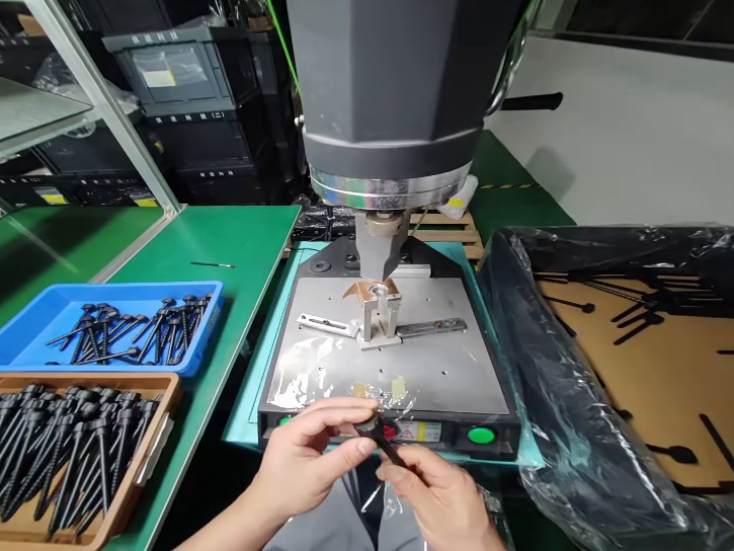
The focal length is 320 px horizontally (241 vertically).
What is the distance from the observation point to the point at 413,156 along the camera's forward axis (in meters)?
0.228

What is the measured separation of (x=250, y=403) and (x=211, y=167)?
1.322 meters

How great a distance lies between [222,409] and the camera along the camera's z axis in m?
0.557

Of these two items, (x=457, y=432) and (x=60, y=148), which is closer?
(x=457, y=432)

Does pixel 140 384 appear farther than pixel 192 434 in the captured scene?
Yes

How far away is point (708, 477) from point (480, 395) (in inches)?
12.13

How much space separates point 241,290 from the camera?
0.682 meters

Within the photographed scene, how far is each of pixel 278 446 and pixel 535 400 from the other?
0.441 meters

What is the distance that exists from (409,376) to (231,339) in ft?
1.097

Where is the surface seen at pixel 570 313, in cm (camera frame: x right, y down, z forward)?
(42.1, 10.6, 71.9)

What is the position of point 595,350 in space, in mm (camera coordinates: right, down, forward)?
(422, 188, 647)

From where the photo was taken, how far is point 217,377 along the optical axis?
0.510 meters

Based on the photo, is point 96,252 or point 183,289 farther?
point 96,252

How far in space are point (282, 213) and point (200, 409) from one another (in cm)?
71.3

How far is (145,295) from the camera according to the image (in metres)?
0.629

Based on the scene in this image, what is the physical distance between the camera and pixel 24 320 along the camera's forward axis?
534 millimetres

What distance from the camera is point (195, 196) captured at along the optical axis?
140.5cm

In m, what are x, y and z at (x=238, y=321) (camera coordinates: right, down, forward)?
(-0.259, 0.123, 0.601)

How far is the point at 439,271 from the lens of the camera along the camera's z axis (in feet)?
2.444

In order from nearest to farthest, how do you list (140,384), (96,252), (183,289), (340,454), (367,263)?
(340,454) < (367,263) < (140,384) < (183,289) < (96,252)

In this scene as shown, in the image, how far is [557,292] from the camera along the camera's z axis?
75.8cm

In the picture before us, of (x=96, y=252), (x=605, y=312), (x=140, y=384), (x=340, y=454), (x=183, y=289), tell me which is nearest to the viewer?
(x=340, y=454)

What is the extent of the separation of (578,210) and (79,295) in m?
2.681
